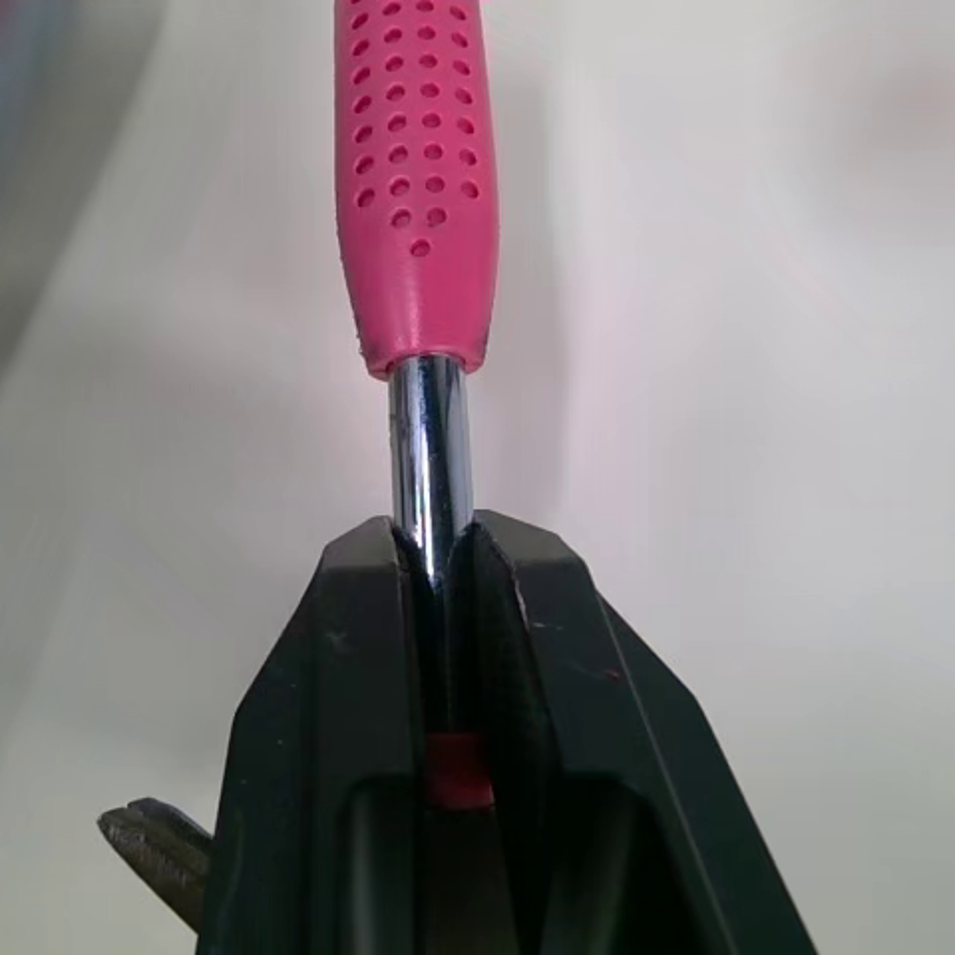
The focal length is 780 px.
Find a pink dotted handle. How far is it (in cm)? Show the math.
Location: (416, 207)
Edges: (338, 190), (494, 181)
Span in pixels = √((494 - 338)² + (190 - 181)²) = 156 px
Real span ≈ 2.2 cm
Depth = focal length · real span / span in pixels = 780 · 2.2 / 156 = 11.0 cm
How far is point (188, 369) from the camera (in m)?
0.13
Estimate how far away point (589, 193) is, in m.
0.15
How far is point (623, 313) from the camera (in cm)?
14.3
